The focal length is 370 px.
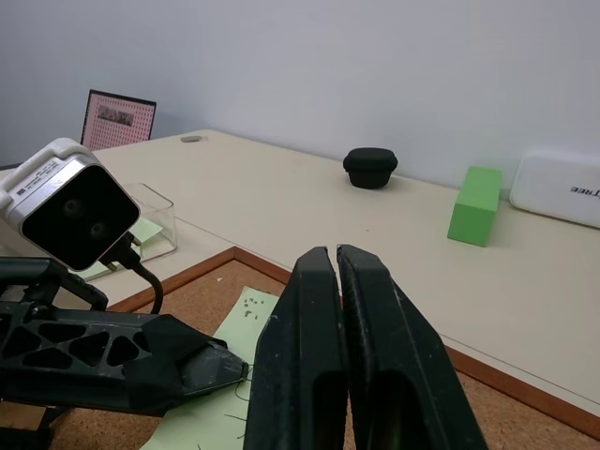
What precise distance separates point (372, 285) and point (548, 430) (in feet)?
0.735

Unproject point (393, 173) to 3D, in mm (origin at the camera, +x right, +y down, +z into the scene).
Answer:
(188, -95, 696)

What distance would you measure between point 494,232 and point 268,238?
0.295 metres

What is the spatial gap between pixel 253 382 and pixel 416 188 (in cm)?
60.8

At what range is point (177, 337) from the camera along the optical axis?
0.398 feet

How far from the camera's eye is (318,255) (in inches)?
3.45

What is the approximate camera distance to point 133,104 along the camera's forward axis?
3.234 ft

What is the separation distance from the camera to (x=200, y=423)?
11.7 centimetres

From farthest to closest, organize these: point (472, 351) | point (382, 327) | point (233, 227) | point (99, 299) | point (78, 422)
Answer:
point (233, 227)
point (472, 351)
point (78, 422)
point (99, 299)
point (382, 327)

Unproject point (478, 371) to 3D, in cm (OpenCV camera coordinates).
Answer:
(12.7, 10.2, 25.2)

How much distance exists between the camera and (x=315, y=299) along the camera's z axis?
70 millimetres

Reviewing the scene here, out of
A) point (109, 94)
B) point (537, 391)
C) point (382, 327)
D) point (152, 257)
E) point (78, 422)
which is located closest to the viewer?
point (382, 327)

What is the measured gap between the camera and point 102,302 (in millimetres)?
157

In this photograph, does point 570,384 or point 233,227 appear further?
point 233,227

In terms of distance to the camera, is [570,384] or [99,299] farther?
[570,384]

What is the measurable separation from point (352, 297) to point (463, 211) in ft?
1.376

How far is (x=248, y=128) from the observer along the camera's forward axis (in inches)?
34.54

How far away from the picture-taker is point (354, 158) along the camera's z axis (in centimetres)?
60.6

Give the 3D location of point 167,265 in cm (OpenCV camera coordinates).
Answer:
(-13.2, 4.4, 38.7)

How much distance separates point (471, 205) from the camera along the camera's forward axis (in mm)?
439

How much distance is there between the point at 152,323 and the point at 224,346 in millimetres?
32
